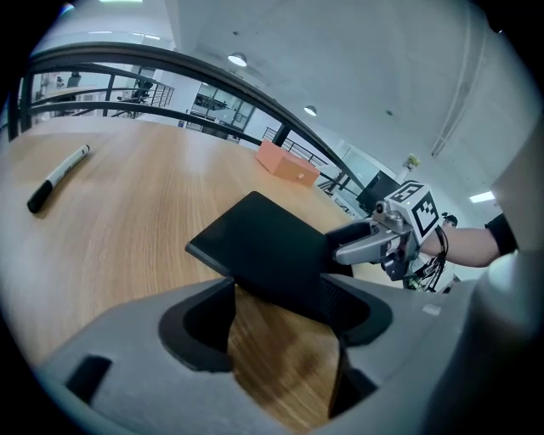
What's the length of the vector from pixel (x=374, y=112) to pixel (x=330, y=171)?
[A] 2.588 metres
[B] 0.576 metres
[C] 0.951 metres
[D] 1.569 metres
A
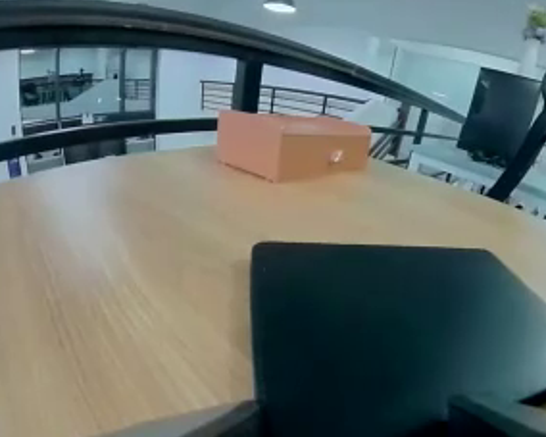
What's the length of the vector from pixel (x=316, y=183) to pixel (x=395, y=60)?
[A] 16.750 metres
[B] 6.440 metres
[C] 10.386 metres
B
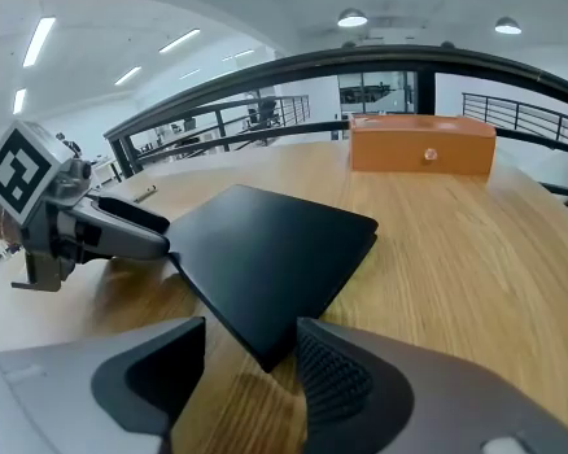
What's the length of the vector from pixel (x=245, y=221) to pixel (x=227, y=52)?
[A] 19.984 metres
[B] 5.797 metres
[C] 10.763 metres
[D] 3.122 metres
B
